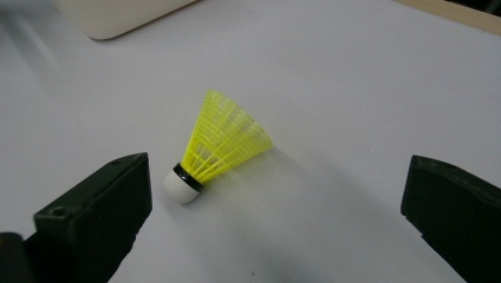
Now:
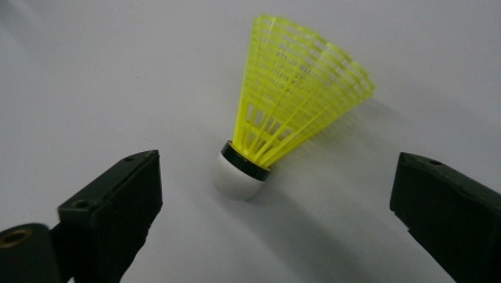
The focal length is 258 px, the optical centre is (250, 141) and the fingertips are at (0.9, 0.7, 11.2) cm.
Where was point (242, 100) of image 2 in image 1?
[192, 136]
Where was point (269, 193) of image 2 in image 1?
[202, 203]
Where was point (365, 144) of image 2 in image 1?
[273, 178]
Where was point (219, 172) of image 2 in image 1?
[169, 182]
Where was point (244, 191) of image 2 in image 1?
[184, 197]
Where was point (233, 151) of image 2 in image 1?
[180, 168]
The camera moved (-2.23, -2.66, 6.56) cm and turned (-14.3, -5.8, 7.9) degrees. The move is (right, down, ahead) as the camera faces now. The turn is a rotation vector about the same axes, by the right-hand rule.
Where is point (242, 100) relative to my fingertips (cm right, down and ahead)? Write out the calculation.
Same point in image 1: (192, 136)
Lens distortion: small
With the camera's turn undone = (192, 136) rotated by (14.3, 5.8, -7.9) degrees = (213, 77)
Shift in x = 213 - 242 = -29 px
Pixels from centre = 213 - 250 = -37 px
Depth = (focal length × move right - pixels from centre × move ahead) / shift = (258 × (-2.23) - (-37) × 6.56) / (-29) = (-575.34 - (-242.72)) / (-29) = -332.62 / (-29) = 11.5 cm
Right of the camera = (x - centre x) × depth / focal length = (242 - 250) × 11.5 / 258 = -0.4 cm
Down from the camera = (y - centre y) × depth / focal length = (100 - 141) × 11.5 / 258 = -1.8 cm
From the fingertips = (right, down, depth) - fingertips = (-0.4, -1.8, 11.5) - (0.9, 0.7, 11.2) = (-1.3, -2.5, 0.3) cm
Is that point where the fingertips would close? no
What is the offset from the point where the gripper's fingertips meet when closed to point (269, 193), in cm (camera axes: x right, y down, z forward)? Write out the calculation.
Same point in image 1: (202, 203)
Lens distortion: small
With the camera's turn undone = (202, 203) rotated by (14.3, 5.8, -7.9) degrees = (234, 141)
Shift in y = 141 - 193 = -52 px
Pixels from centre = 141 - 141 = 0 px
Depth = (focal length × move down - pixels from centre × move ahead) / shift = (258 × (-2.66) - 0 × 6.56) / (-52) = (-686.28 - 0) / (-52) = -686.28 / (-52) = 13.2 cm
Right of the camera = (x - centre x) × depth / focal length = (269 - 250) × 13.2 / 258 = 1.0 cm
Down from the camera = (y - centre y) × depth / focal length = (193 - 141) × 13.2 / 258 = 2.7 cm
From the fingertips = (right, down, depth) - fingertips = (1.0, 2.7, 13.2) - (0.9, 0.7, 11.2) = (0.1, 2.0, 2.0) cm
Is that point where the fingertips would close? no
